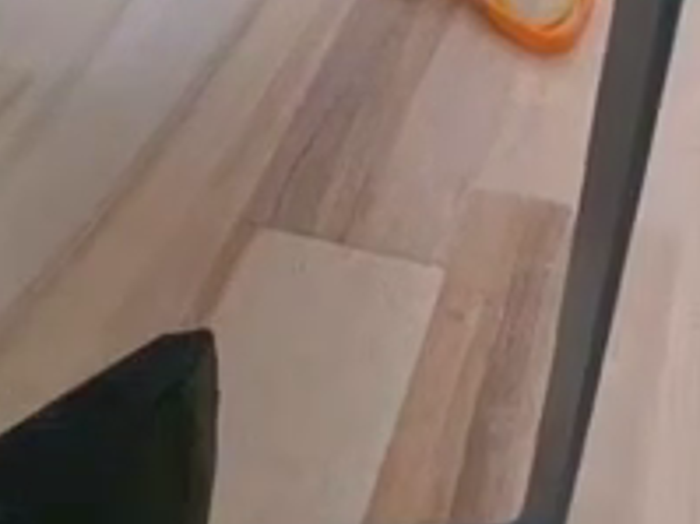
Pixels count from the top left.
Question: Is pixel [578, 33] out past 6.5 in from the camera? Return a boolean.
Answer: True

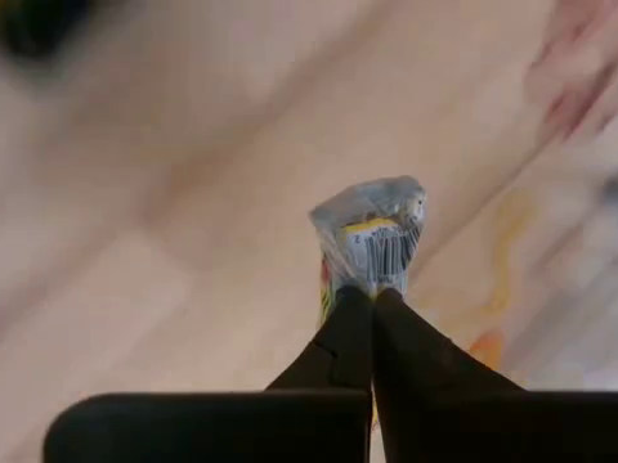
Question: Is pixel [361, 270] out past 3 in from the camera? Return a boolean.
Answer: True

